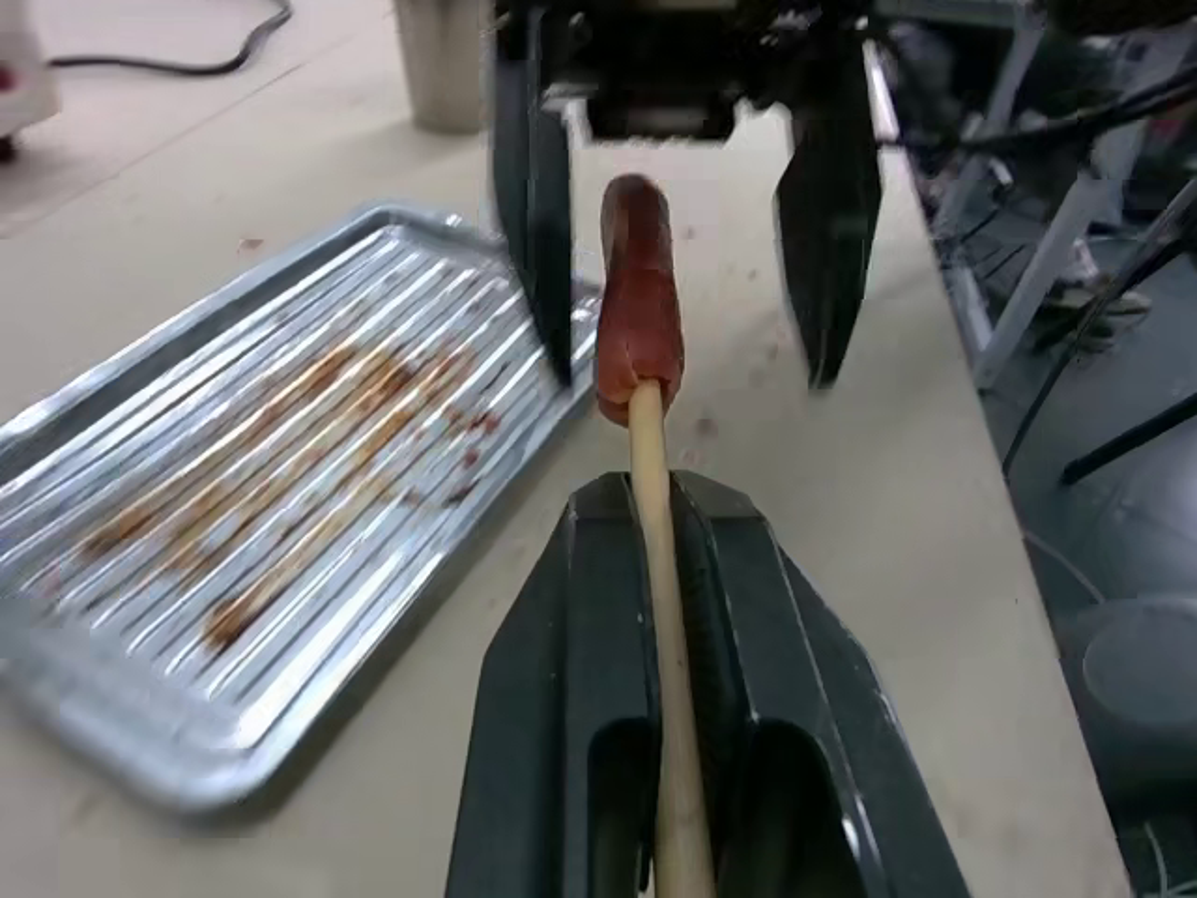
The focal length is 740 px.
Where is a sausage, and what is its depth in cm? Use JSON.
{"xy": [638, 347], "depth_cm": 12.8}
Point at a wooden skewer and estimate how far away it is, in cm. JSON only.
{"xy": [683, 870], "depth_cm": 6.3}
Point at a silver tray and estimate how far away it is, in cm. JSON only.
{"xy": [234, 506], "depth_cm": 21.4}
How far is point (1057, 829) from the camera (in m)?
0.168
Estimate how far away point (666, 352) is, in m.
0.129
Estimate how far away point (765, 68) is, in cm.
15.1
